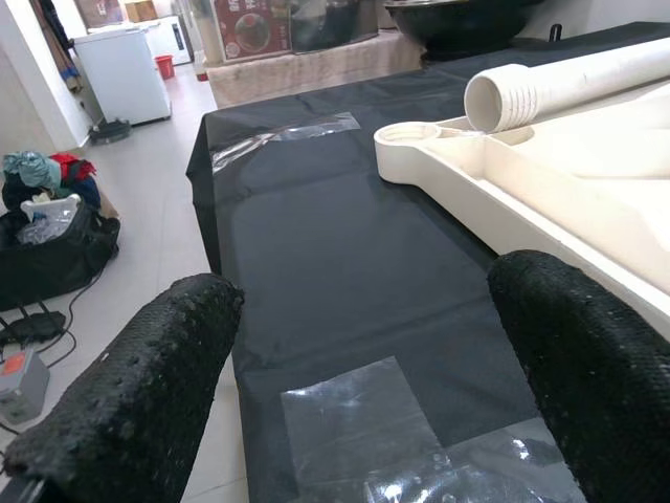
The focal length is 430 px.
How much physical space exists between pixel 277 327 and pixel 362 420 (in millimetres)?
80

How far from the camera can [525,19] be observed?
891 mm

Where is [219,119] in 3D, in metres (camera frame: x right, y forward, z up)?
(-0.176, 0.646, 0.206)

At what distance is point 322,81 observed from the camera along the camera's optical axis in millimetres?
1179

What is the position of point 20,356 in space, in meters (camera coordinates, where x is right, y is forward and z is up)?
(-0.880, 1.204, -0.280)

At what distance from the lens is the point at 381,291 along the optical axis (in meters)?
0.258

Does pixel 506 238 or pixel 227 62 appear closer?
pixel 506 238

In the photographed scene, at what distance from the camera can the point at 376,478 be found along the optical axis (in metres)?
0.167

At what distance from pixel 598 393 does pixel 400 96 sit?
0.582 metres

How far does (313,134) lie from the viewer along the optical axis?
51.2cm

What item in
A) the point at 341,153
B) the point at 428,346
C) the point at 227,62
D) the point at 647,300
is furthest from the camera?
the point at 227,62

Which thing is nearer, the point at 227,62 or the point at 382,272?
the point at 382,272

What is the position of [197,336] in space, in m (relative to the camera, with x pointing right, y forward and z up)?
(-0.025, 0.078, -0.015)

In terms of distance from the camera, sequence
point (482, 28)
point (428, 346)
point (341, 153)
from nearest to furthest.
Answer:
point (428, 346) → point (341, 153) → point (482, 28)

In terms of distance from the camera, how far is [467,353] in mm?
210

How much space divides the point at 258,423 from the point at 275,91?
3.641ft

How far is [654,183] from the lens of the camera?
11.20 inches

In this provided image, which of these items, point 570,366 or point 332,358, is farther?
point 332,358

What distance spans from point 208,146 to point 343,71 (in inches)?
29.31

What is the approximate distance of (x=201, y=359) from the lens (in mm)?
79

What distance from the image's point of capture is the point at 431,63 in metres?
0.939

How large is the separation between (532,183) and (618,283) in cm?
12.3

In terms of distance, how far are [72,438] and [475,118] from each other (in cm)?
35.2
